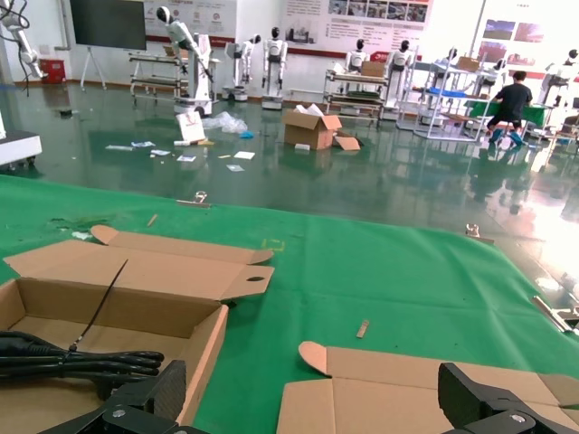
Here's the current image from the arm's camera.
> How much distance lies between the plain lid at (407, 398) and point (456, 61), point to point? Report lengths in metres. A rough figure will do.
5.3m.
> What distance separates the plain lid at (407, 398) from the camera? Report lengths in metres. A rough figure will do.
0.3m.
> What depth does the camera see point (94, 236) at? Report lengths in metres. A rough figure will do.
0.6m.
> Measure the straight-line distance from point (317, 113) to point (542, 83). Report lengths in metres. A rough figure will do.
3.2m.
> what is distance of point (278, 337) to the camera
Report lengths in metres. A rough figure will do.
0.4m.
> how far away is point (403, 25) from the camera in this shot
Report lengths in metres. A rough figure will do.
5.0m.
> What's the z-distance of point (542, 83) from the camera? Report lengths in metres. A rough figure will do.
4.6m.
